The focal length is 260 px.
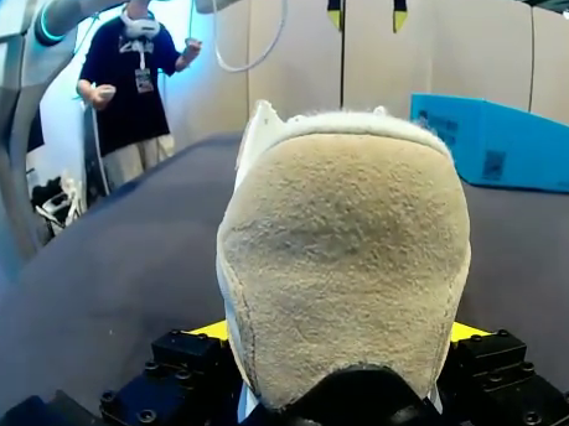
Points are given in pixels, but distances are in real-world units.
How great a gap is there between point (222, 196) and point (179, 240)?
4.45 inches

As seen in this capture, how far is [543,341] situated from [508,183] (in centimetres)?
34.4

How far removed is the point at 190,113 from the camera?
194.0cm

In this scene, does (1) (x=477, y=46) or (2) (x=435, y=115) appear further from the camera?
(1) (x=477, y=46)

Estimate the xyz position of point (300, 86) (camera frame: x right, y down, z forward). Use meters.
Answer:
(0.075, -0.864, 1.632)

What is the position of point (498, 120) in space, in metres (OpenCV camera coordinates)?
(0.315, -0.150, 0.279)

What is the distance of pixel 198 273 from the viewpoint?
7.91 inches

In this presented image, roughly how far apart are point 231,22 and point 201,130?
90.2cm

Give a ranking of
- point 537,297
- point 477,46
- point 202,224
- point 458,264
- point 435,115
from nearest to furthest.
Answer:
1. point 458,264
2. point 537,297
3. point 202,224
4. point 435,115
5. point 477,46

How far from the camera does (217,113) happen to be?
6.368 ft

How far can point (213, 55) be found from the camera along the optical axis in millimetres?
1719

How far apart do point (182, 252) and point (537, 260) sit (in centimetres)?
34.0

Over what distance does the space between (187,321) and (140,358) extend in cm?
4.3

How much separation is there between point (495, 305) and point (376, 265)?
0.15 meters

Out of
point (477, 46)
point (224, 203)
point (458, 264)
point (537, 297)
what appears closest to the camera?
point (458, 264)

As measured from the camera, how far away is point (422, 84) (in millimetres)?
1463

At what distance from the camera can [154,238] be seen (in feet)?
0.85

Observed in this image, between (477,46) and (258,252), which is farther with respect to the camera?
(477,46)

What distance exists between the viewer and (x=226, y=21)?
1590 millimetres

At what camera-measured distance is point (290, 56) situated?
1.58 m

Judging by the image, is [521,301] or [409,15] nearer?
[521,301]

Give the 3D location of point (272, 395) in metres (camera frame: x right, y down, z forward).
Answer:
(-0.006, 0.051, 0.061)

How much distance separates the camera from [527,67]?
102.3 cm
